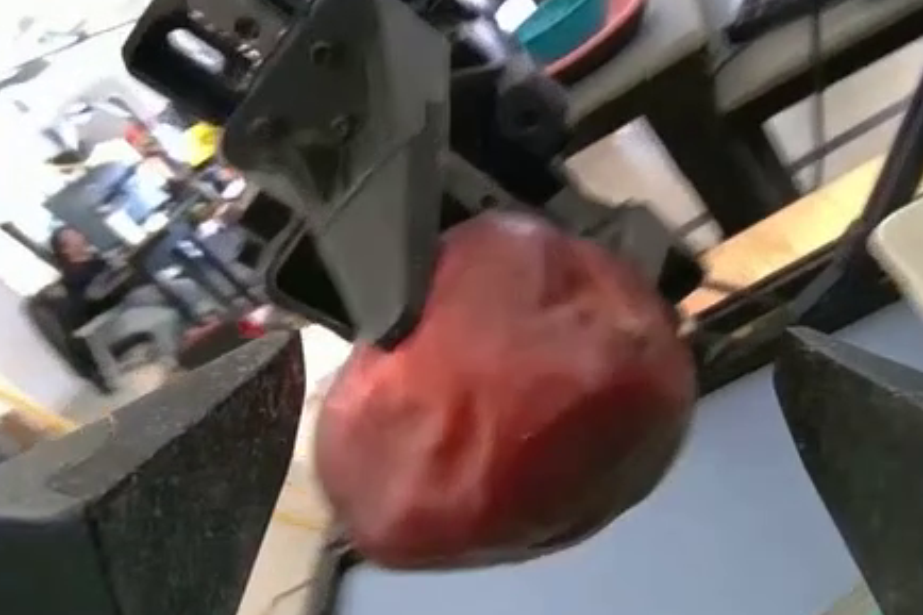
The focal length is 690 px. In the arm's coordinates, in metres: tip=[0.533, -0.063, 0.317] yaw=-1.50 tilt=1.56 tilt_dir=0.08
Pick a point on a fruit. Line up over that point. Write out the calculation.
Fruit: at (509, 384)
Spot straight below the gripper: (560, 389)
Error right in the image ≈ -0.006 m
Error up in the image ≈ 0.001 m
Image right, in the arm's axes = (cos(yaw), sin(yaw)) = (cos(-1.50), sin(-1.50)) = (0.071, -0.997)
Image up, in the arm's axes = (-sin(yaw), cos(yaw)) = (0.997, 0.071)
Move = error right × image right + error up × image up = -0.006 × (0.071, -0.997) + 0.001 × (0.997, 0.071) = (0.001, 0.006) m
New position = tip + move = (0.533, -0.063) + (0.001, 0.006) = (0.534, -0.057) m
Distance to move = √(0.001² + 0.006²) = 0.006 m
Lined up to begin with (within 0.02 m)? 0.006 < 0.02, so yes
